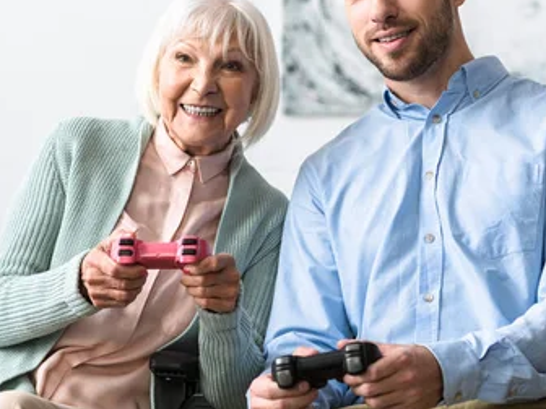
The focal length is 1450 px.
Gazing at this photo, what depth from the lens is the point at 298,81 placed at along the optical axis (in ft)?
12.4

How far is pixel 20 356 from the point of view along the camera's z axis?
2418 mm

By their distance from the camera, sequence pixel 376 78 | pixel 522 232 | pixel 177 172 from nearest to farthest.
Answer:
pixel 522 232, pixel 177 172, pixel 376 78

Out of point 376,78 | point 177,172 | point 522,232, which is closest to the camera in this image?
point 522,232

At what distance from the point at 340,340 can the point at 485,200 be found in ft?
1.00

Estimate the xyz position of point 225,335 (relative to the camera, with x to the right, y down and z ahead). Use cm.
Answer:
(-8, 21, 229)

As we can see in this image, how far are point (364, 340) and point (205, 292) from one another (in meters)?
0.28

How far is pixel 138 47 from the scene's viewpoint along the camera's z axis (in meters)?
3.90

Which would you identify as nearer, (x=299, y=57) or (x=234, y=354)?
(x=234, y=354)

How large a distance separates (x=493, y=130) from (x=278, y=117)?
5.14 feet

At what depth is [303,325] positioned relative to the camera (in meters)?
2.27

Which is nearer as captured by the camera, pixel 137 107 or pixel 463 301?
pixel 463 301

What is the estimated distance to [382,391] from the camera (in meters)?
1.92

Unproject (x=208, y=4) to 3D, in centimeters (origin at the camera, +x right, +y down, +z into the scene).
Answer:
(-11, -35, 253)

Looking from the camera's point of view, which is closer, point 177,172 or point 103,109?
point 177,172

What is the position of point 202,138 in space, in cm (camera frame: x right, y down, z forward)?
(-12, -11, 250)

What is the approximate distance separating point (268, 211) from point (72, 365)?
0.44 m

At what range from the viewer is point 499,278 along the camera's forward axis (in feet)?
7.08

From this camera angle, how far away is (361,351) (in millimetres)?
1900

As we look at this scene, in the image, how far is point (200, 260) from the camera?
7.18 ft

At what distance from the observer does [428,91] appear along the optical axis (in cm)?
236

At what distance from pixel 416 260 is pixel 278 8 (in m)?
1.74

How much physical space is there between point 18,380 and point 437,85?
850mm
